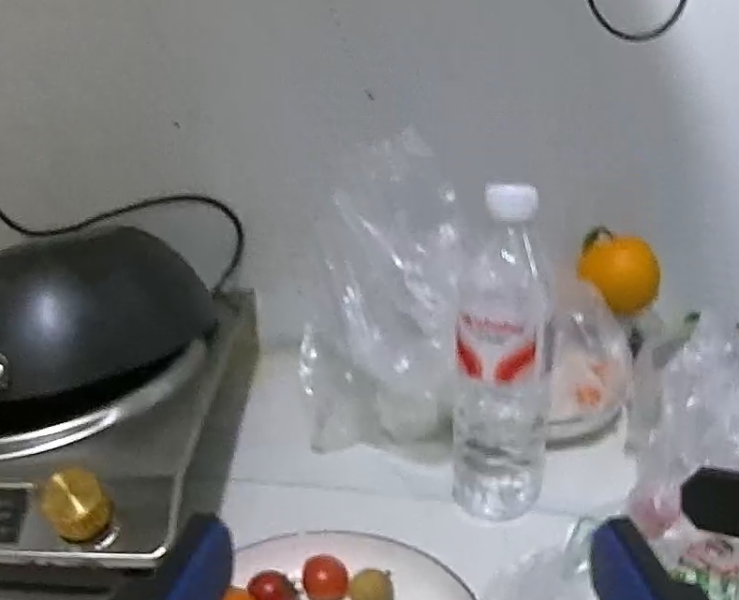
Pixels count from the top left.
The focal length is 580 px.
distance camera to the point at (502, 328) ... 33.6 centimeters
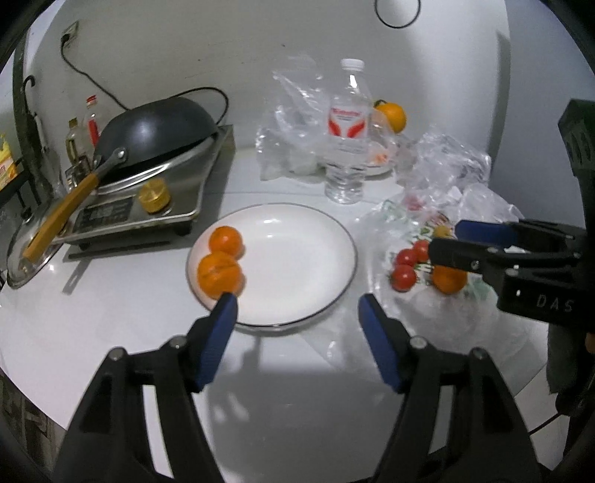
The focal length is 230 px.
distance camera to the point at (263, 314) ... 19.7 centimeters
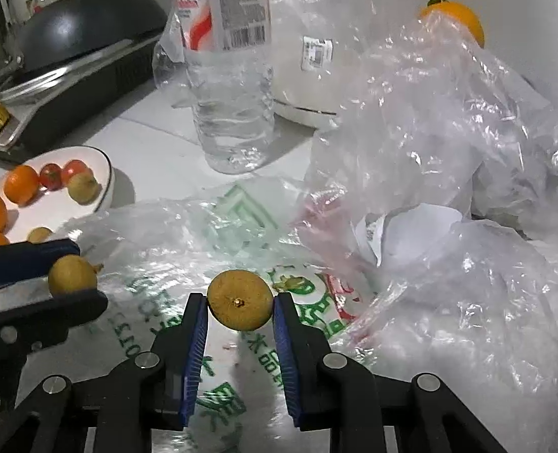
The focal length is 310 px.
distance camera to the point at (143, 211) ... 18.4 centimeters
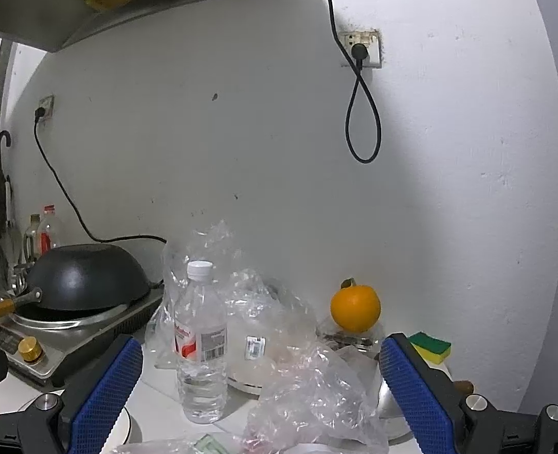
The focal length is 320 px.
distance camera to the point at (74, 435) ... 5.6 centimeters
